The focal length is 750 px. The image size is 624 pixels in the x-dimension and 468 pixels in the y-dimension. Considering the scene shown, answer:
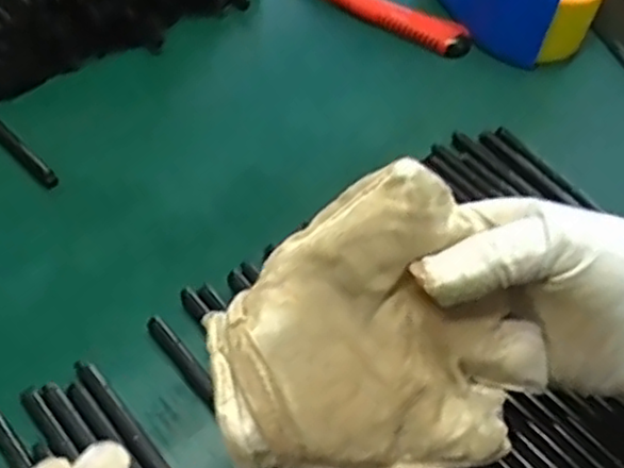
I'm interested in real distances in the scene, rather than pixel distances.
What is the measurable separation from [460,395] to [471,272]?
0.174 ft

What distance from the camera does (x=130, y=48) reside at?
48.1 centimetres

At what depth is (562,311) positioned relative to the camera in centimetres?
24.6

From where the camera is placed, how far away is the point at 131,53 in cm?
47.8

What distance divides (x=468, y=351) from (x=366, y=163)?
0.19m

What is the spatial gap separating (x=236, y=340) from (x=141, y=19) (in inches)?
11.48

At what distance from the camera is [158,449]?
1.021 ft

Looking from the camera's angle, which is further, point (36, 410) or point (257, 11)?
point (257, 11)

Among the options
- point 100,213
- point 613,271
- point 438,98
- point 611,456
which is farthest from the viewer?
point 438,98

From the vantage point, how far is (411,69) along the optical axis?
0.48 meters

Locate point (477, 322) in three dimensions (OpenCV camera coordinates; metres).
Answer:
(0.059, 0.031, 0.260)

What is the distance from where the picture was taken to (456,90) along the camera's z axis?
467 mm

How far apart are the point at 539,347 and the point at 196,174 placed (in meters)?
0.22

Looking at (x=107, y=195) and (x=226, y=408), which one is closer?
(x=226, y=408)

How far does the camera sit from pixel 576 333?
249 mm

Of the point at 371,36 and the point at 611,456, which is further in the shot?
the point at 371,36

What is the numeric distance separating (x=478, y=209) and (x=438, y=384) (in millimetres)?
66

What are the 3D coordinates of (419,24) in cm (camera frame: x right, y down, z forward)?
(7.1, -13.8, 49.1)

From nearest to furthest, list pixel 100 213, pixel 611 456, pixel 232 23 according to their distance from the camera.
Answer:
pixel 611 456, pixel 100 213, pixel 232 23

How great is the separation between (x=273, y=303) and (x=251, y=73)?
0.26 metres

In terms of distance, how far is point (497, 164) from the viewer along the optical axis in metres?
0.42

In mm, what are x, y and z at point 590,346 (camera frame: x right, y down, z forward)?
(96, 39, 251)

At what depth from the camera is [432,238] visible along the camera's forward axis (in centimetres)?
24.7
